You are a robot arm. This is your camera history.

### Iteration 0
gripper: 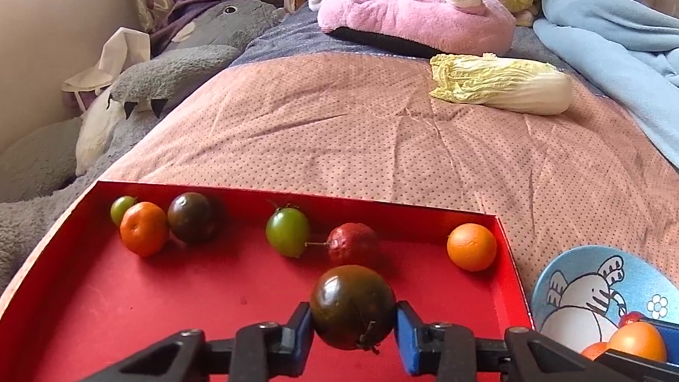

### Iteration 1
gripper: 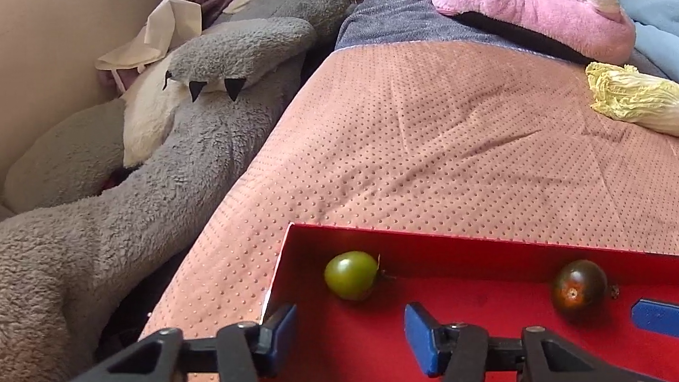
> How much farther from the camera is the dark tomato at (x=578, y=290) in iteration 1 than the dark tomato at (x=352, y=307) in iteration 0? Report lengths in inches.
1.2 inches
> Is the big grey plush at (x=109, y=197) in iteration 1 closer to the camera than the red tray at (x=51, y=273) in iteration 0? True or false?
false
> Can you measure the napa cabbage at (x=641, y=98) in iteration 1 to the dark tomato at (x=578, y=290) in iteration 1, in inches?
roughly 14.1 inches
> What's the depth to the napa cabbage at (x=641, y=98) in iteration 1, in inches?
roughly 12.8 inches
